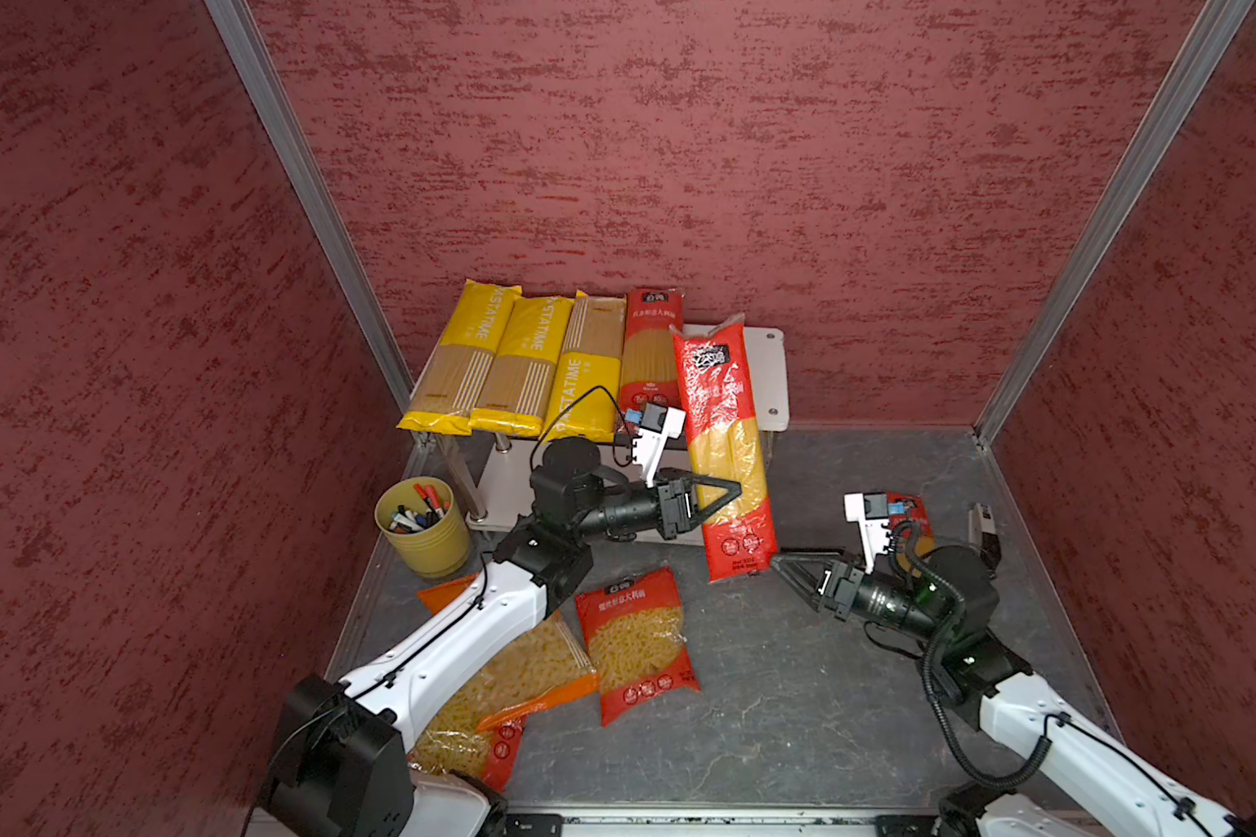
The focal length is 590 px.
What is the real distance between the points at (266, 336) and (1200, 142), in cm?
126.2
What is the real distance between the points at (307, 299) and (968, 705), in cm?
103.3
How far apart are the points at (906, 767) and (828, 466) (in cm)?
56.2
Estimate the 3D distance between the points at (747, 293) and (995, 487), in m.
0.645
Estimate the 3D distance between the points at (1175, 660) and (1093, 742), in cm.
44.3
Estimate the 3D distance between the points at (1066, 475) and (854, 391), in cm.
39.9
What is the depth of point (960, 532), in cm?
107.7
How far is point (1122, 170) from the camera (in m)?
0.860
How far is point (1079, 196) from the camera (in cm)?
89.8
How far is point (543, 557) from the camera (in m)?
0.587
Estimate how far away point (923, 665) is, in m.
0.600
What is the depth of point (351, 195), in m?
0.900
